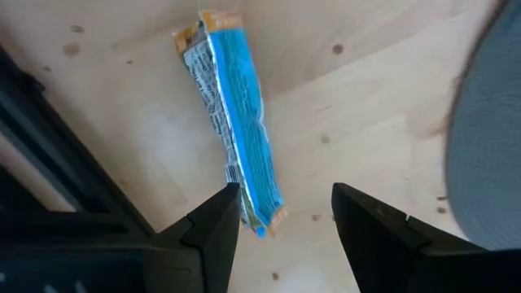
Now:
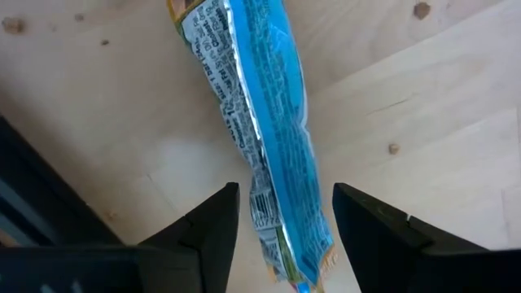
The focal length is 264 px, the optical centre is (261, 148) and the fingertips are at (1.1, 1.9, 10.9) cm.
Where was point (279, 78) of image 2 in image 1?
[244, 91]
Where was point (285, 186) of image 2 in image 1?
[248, 160]
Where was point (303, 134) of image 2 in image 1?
[260, 126]
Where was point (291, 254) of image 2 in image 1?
[251, 206]
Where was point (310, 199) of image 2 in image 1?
[265, 170]
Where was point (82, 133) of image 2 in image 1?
[107, 123]
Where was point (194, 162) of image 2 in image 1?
[186, 143]
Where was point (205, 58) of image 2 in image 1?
[198, 77]
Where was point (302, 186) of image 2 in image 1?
[260, 161]
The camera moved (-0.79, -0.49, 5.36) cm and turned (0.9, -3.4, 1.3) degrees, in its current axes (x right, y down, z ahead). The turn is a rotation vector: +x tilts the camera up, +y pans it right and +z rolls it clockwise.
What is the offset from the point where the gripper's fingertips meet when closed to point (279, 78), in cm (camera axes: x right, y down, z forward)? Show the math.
In image 1: (244, 91)
Lens distortion: small
Corrected for the turn = (244, 91) rotated by (-0.9, 3.4, -1.3) degrees = (258, 96)
Shift in x = 258 − 279 = -21 px
Pixels from centre = 258 − 261 = -3 px
Depth = (focal length × move right − pixels from centre × move ahead) ÷ shift = (264 × (-0.79) − (-3) × 5.36) ÷ (-21) = (-208.56 − (-16.08)) ÷ (-21) = -192.48 ÷ (-21) = 9.2 cm
Right of the camera = (x − centre x) × depth ÷ focal length = (279 − 261) × 9.2 ÷ 264 = 0.6 cm
Down from the camera = (y − centre y) × depth ÷ focal length = (78 − 148) × 9.2 ÷ 264 = -2.4 cm
Offset = (right, down, depth) − fingertips = (0.6, -2.4, 9.2) − (1.1, 1.9, 10.9) = (-0.5, -4.3, -1.7) cm
Is that point where the fingertips would close? no
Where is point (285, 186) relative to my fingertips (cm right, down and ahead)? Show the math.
In image 1: (248, 160)
Lens distortion: small
Corrected for the turn = (248, 160) rotated by (-0.9, 3.4, -1.3) degrees = (264, 164)
Shift in y = 164 − 186 = -22 px
Pixels from centre = 164 − 148 = 16 px
Depth = (focal length × move down − pixels from centre × move ahead) ÷ shift = (264 × (-0.49) − 16 × 5.36) ÷ (-22) = (-129.36 − 85.76) ÷ (-22) = -215.12 ÷ (-22) = 9.8 cm
Right of the camera = (x − centre x) × depth ÷ focal length = (285 − 261) × 9.8 ÷ 264 = 0.9 cm
Down from the camera = (y − centre y) × depth ÷ focal length = (186 − 148) × 9.8 ÷ 264 = 1.4 cm
Offset = (right, down, depth) − fingertips = (0.9, 1.4, 9.8) − (1.1, 1.9, 10.9) = (-0.2, -0.5, -1.1) cm
Is that point where the fingertips would close? yes
